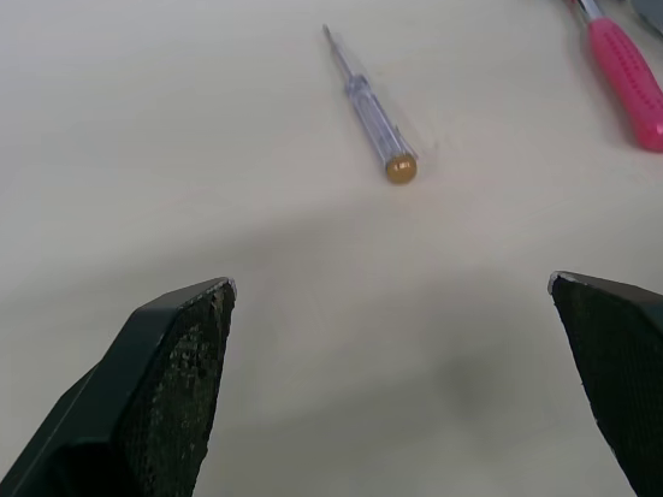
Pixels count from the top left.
Are the camera and the point at (627,329) more than 5 centimetres apart? True or false?
=> True
Please tell me the depth of the point at (157,391) as seen from the camera. Roughly is fine. Write numbers in words.
=> Six centimetres
is the point at (169,302) closer than 20 centimetres to the camera
True or false?
=> True
I'd like the distance from the camera to the point at (208,371). Roughly is fine. Write numbers in words.
=> Nine centimetres
Estimate the distance from the camera to the point at (229,306). Roughly is fine. Write numbers in words.
=> Ten centimetres
Give me the range from the camera to the point at (205,303). Roughly is fine. Write numbers in words.
=> Nine centimetres
